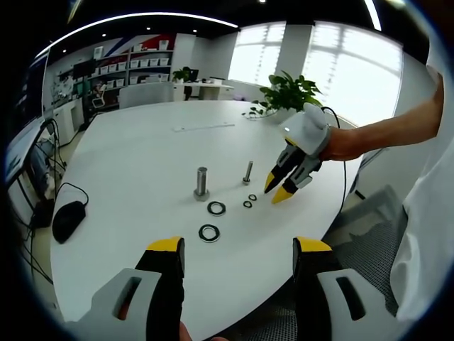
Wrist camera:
> Grasp planning: width of the small washer at (206, 226) (cm)?
Approximately 3.5cm
> How far is the small washer at (206, 226) from me, looking through this camera (cm)?
Approximately 25.1cm
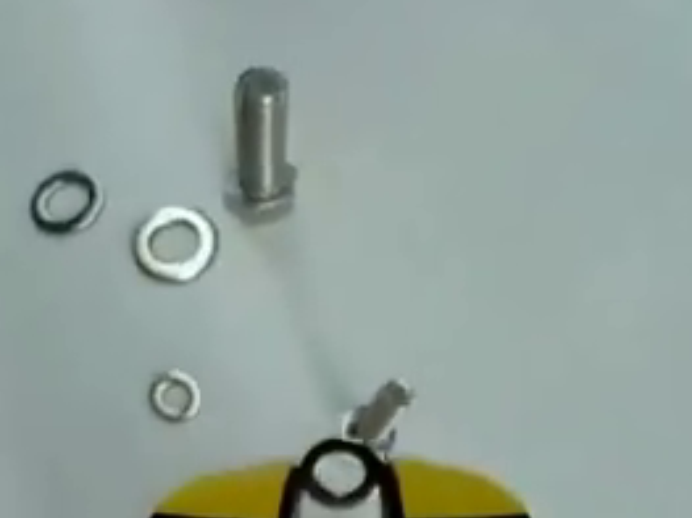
> How far is the small washer at (174, 272) from me, looking through this camera (cm)?
Approximately 22.1cm
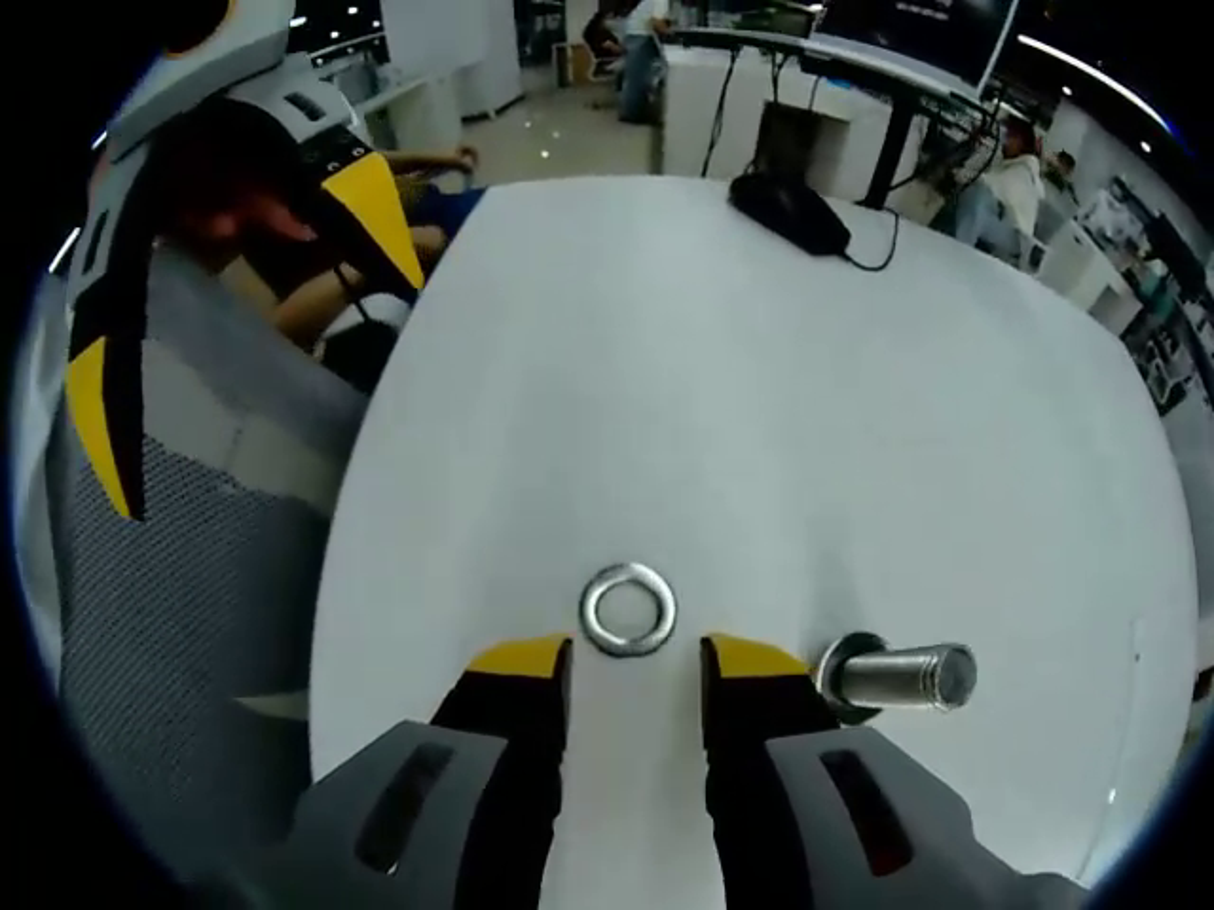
> How far is the black mouse at (786, 207) from me, looking through this camera (cm)?
Approximately 23.9cm
